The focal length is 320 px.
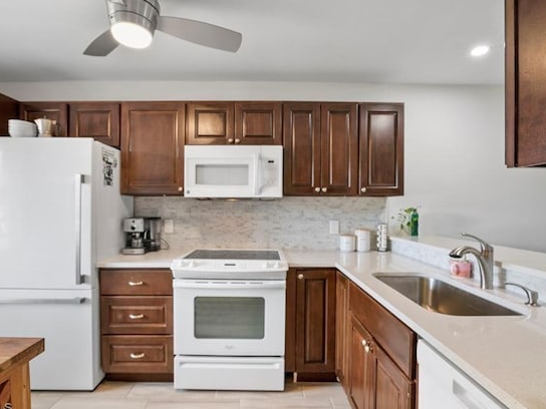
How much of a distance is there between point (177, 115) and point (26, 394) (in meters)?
2.01

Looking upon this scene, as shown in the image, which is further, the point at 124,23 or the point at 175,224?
the point at 175,224

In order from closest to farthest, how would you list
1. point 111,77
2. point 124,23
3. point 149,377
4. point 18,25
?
point 124,23 < point 18,25 < point 149,377 < point 111,77

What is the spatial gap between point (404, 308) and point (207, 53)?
205 centimetres

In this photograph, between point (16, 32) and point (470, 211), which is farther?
point (470, 211)

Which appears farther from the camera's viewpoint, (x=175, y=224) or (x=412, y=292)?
(x=175, y=224)

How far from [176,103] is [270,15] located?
42.5 inches

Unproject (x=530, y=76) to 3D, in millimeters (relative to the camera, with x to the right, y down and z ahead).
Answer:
(533, -266, 674)

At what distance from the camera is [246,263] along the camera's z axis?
2181 mm

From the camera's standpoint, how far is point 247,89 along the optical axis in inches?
109

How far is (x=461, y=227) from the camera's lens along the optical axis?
9.61 ft

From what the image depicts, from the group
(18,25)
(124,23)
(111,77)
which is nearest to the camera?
(124,23)

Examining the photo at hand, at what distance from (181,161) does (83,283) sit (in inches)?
43.4

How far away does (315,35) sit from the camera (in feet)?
6.63

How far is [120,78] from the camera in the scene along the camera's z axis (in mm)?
2675

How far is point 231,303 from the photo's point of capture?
2153mm

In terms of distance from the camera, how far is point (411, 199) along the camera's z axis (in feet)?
9.56

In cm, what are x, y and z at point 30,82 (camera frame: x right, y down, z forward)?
(-212, -107, 271)

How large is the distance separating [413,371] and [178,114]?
7.50 feet

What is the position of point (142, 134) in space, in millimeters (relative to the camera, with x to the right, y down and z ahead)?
(-1054, -560, 2510)

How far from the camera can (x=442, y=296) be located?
1750 millimetres

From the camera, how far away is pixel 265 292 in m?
2.15

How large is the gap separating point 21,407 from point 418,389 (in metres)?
1.32
